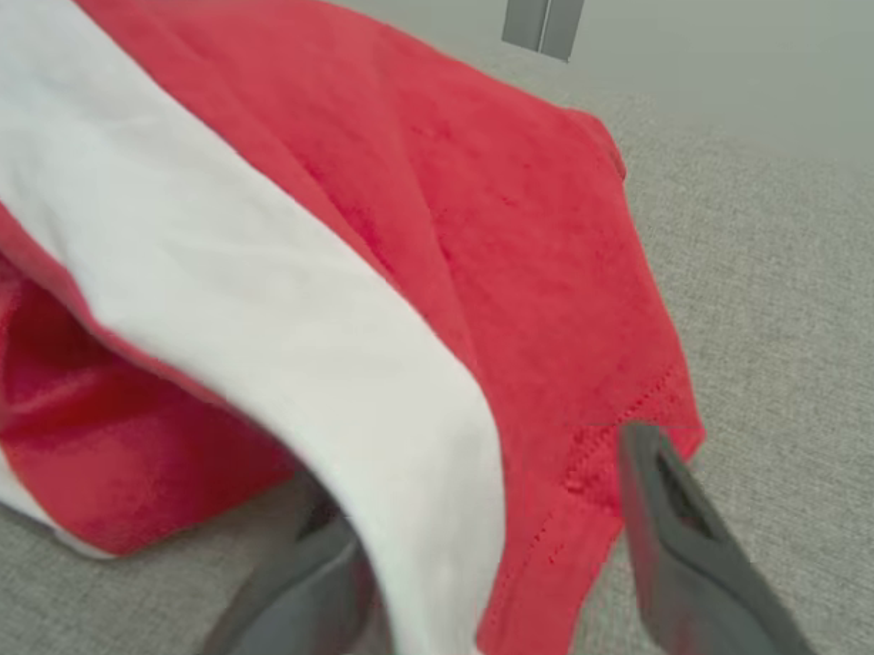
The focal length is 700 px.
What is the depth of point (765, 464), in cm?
18.5
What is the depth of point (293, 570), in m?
0.081
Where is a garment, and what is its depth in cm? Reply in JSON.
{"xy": [315, 275], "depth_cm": 11.5}
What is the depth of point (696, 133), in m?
0.332
